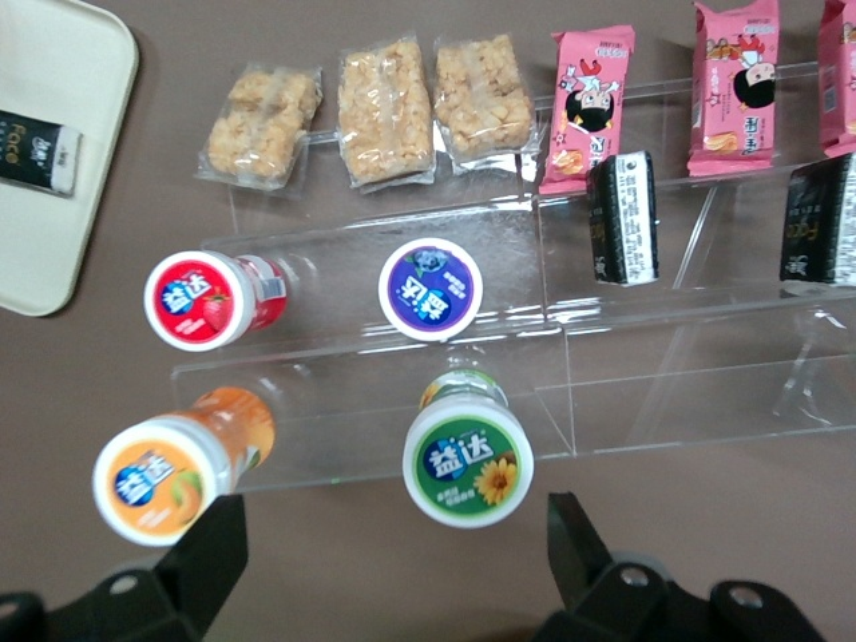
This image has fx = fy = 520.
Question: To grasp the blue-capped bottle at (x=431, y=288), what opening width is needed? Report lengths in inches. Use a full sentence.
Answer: Measured across, the blue-capped bottle at (x=431, y=288) comes to 2.1 inches.

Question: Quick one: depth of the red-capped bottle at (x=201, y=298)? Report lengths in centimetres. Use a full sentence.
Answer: The z-distance from the camera to the red-capped bottle at (x=201, y=298) is 27.4 centimetres.

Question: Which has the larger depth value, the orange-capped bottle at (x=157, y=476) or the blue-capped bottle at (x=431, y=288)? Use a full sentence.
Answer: Looking at the orange-capped bottle at (x=157, y=476) and the blue-capped bottle at (x=431, y=288), the one further back is the blue-capped bottle.

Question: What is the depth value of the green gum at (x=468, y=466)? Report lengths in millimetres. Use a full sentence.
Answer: The green gum at (x=468, y=466) lies at roughly 215 millimetres from the camera.

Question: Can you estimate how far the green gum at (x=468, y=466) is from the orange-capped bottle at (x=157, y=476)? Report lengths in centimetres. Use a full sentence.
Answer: From the orange-capped bottle at (x=157, y=476) to the green gum at (x=468, y=466) it is 13.3 centimetres.

